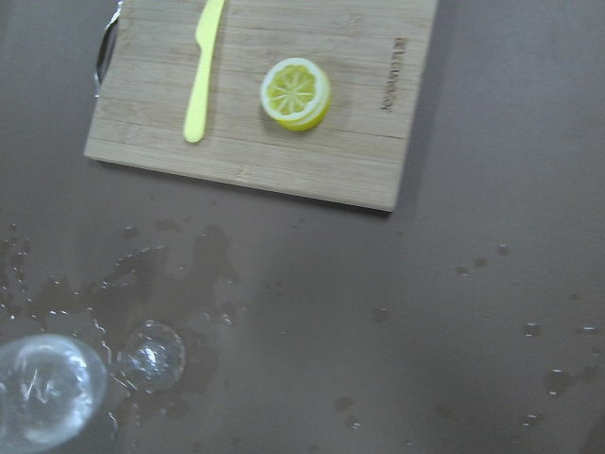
Prompt: Using depth, how far is the spot at (157, 106) from the spot at (375, 192) in centimetres?
Response: 24.1 cm.

Prompt: Need to know how much deeper the spot at (54, 50) is than the spot at (375, 192). (Unit: centimetres)
Response: 12.5 cm.

Prompt: In terms of depth, which comes first from the camera: the spot at (365, 36) or the spot at (41, 398)?
Response: The spot at (41, 398).

Prompt: In the actual world, the spot at (157, 325) is how far from the spot at (252, 389) in centimetres?
Response: 11.6 cm.

Prompt: What's the distance to the spot at (252, 389) from the camera position in centimetres?
Response: 40.9 cm.

Prompt: How far into the scene is the spot at (157, 106), counting from the camera in centimetres?
Response: 44.9 cm.

Prompt: What's the camera's distance to the spot at (157, 325) in centimetres?
Response: 43.9 cm.

